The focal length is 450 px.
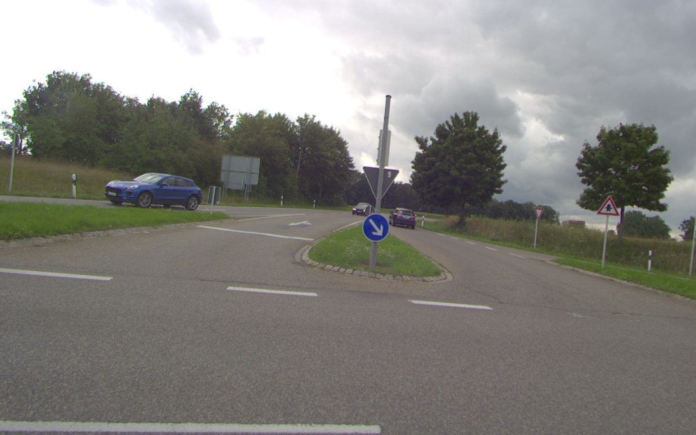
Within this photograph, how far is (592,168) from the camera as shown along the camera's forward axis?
28.0 m

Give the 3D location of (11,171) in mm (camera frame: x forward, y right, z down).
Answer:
(26120, -18434, -2441)

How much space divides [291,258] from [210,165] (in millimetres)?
34056

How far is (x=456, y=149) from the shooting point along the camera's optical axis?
39.4 metres

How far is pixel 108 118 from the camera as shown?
4649cm

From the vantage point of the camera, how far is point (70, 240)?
988 cm

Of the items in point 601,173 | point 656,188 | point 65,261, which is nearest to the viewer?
point 65,261

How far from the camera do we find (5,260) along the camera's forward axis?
7174 millimetres

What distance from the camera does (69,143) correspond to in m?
40.1

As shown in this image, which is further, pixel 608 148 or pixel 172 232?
pixel 608 148

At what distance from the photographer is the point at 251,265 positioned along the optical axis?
361 inches

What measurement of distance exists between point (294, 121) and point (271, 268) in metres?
53.5

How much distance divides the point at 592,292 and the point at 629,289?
8.47 feet

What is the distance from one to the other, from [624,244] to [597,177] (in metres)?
4.64

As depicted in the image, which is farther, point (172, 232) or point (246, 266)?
point (172, 232)

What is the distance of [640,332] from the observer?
22.1 feet

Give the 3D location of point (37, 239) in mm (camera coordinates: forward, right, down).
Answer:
(9102, -5958, 402)

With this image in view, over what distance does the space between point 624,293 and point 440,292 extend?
20.2ft

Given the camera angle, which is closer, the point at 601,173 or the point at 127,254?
the point at 127,254

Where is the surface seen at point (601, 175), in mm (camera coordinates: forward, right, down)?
(29617, 17632, -2776)

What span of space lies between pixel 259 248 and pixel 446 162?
30286 mm

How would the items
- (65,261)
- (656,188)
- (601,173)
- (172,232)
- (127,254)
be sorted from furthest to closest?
(601,173), (656,188), (172,232), (127,254), (65,261)

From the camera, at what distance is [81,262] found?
7.64m
